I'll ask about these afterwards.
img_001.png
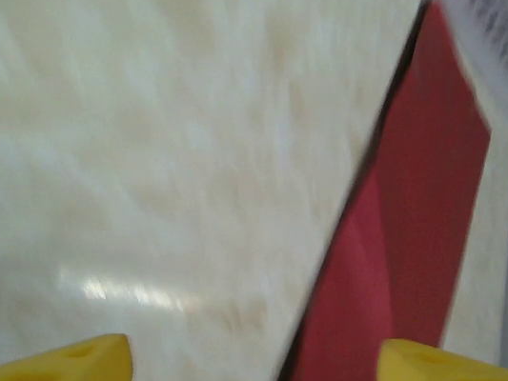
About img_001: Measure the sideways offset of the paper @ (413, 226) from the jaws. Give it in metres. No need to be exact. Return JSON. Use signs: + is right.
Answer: {"right_m": 0.19}
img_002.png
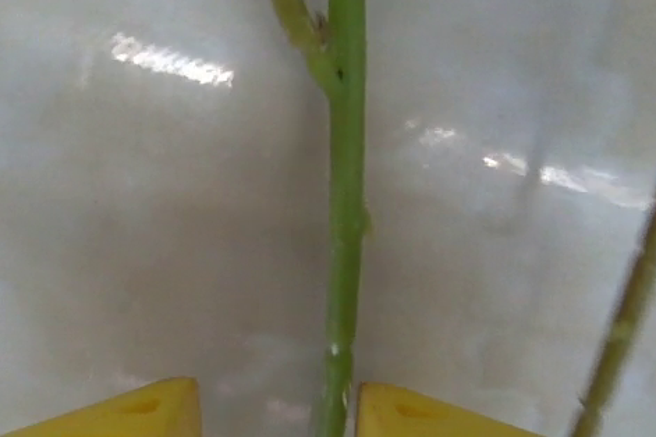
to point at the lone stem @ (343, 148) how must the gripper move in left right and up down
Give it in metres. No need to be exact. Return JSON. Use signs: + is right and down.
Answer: {"right_m": 0.01, "down_m": -0.04}
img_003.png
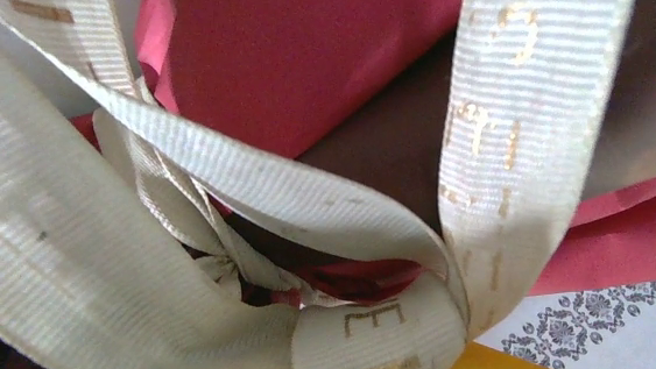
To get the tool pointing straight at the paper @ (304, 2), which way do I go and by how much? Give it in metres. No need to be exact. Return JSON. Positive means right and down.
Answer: {"right_m": -0.01, "down_m": -0.07}
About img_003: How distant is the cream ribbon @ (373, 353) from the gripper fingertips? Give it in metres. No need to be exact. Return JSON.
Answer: {"value_m": 0.03}
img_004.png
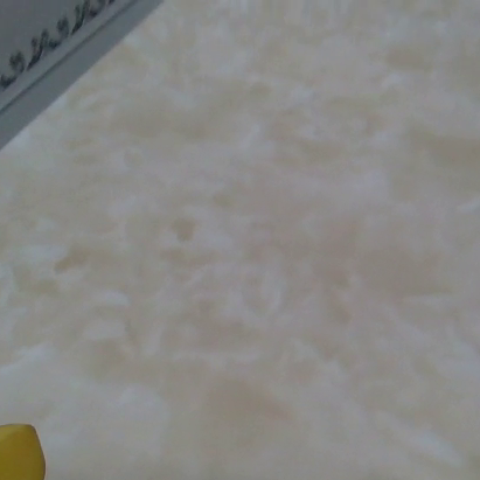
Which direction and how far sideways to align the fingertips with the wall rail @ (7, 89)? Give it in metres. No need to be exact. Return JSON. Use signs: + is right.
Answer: {"right_m": -0.20}
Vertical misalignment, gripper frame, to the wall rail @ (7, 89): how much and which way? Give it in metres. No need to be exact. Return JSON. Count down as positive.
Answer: {"down_m": -0.05}
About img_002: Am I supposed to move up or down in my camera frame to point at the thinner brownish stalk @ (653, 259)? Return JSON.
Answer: {"value": "up"}
